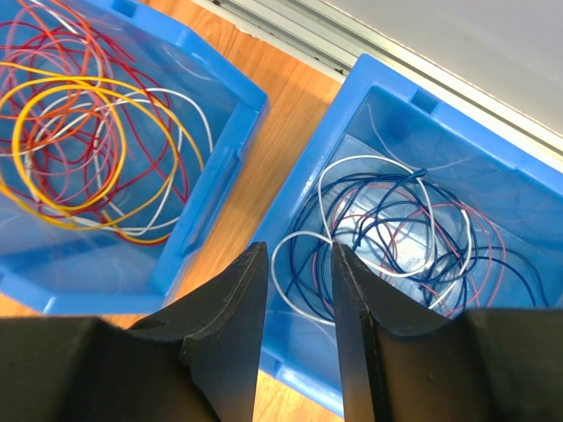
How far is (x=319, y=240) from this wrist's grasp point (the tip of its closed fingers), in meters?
0.13

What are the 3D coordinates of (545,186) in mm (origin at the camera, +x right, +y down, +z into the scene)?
(123, -11, 168)

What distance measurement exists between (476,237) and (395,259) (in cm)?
6.3

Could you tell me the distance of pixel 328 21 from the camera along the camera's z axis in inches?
12.41

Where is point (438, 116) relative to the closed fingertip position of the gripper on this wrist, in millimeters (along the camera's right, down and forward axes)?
(65, -60, 20)

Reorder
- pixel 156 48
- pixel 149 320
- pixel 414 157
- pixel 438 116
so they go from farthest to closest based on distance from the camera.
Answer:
pixel 414 157 → pixel 156 48 → pixel 438 116 → pixel 149 320

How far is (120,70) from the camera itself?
0.27 metres

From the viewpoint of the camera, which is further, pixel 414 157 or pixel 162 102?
pixel 162 102

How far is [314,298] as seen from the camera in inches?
11.10

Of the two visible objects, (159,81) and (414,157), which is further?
(159,81)

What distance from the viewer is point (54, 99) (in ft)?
0.94

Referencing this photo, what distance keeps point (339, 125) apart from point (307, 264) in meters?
0.14

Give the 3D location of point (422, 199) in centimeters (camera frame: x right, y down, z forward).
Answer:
(10.5, -0.9, 27.6)

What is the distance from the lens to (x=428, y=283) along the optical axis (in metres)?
0.28

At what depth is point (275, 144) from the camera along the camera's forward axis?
28.6 cm

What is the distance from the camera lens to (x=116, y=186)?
0.932ft

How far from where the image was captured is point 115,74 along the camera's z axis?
0.892 ft

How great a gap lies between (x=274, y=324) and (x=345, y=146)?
5.43 inches

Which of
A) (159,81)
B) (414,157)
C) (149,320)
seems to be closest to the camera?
(149,320)

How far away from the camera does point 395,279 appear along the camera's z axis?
27.8cm

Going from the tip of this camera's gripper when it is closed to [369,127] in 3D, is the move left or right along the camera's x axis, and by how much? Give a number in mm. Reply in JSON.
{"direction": "right", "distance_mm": 48}

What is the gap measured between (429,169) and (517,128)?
13.4cm

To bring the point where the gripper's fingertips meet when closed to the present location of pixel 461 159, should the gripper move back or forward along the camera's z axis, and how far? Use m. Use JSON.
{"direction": "forward", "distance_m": 0.045}

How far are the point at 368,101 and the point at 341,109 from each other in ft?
0.09

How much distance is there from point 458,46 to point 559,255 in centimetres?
16.9

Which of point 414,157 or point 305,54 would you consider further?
point 305,54

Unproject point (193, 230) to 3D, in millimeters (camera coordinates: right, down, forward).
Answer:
(-54, 12, 237)
